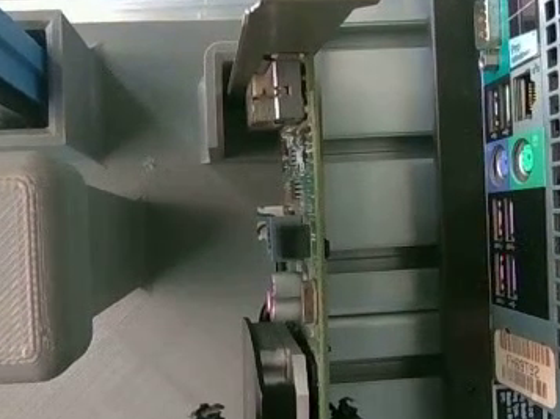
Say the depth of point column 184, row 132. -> 21.5 cm
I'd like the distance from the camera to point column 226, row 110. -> 18.5 cm
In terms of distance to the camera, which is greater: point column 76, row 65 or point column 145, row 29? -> point column 145, row 29
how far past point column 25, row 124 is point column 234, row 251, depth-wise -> 4.2 cm
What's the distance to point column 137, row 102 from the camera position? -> 21.4 cm
